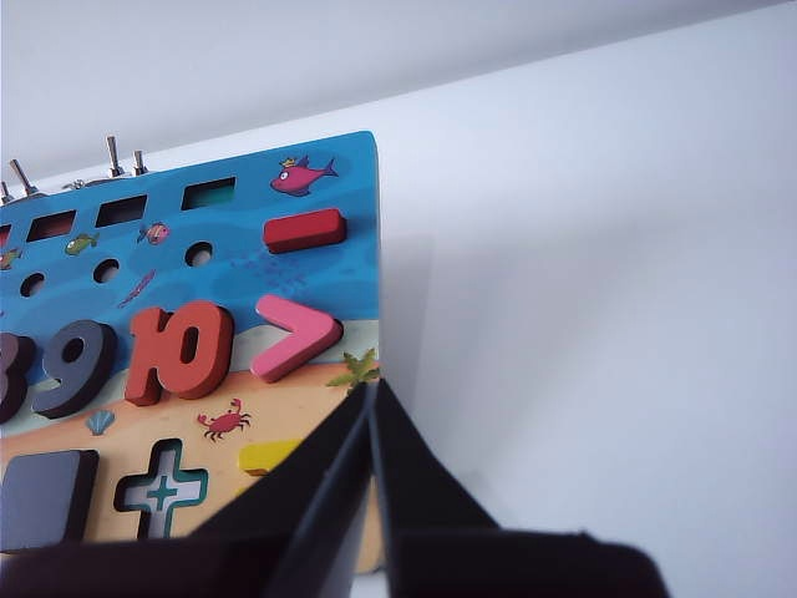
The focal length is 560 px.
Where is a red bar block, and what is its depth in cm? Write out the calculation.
Position in the image: (314, 229)
Edge pixels: (263, 238), (345, 223)
Apparent size = √((345 - 263)² + (238 - 223)²) = 83 px
Physical size ≈ 3.4 cm
Distance = focal length × physical size / apparent size = 560 × 3.4 / 83 = 22.9 cm
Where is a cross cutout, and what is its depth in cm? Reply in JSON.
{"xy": [153, 492], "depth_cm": 19.9}
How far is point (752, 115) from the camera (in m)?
0.337
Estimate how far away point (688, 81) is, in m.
0.389
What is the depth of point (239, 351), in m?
0.213
